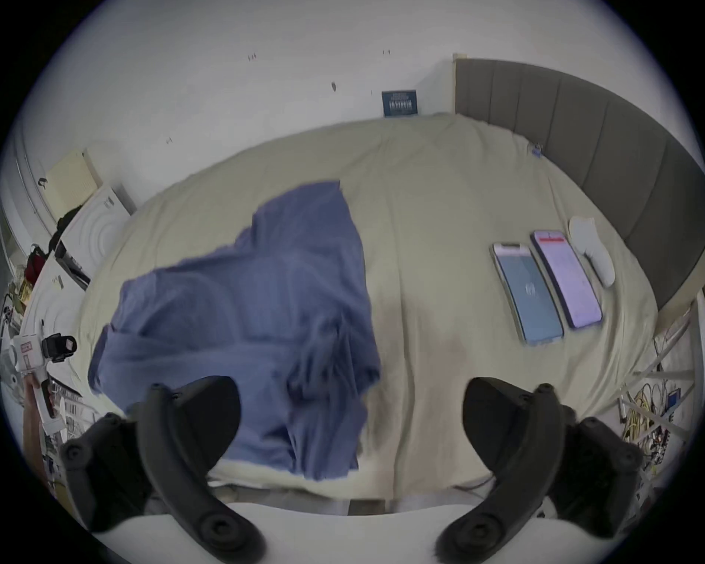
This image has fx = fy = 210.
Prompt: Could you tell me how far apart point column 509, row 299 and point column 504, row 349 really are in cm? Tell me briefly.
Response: Around 6.4 centimetres.

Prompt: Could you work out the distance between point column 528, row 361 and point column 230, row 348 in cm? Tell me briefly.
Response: Somewhere around 34.3 centimetres.

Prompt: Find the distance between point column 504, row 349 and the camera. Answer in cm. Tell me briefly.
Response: Roughly 17.8 centimetres from the viewpoint.

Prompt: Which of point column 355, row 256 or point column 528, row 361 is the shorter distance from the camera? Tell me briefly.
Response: The closer one is point column 528, row 361.

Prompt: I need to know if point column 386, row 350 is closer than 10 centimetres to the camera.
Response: No

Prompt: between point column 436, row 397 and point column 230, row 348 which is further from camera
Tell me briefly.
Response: Point column 230, row 348, it's more distant.

